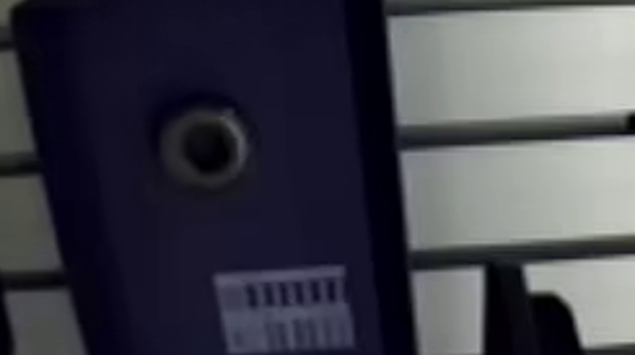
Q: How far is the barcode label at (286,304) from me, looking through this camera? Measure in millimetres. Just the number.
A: 378
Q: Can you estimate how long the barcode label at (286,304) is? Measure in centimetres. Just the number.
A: 5.0
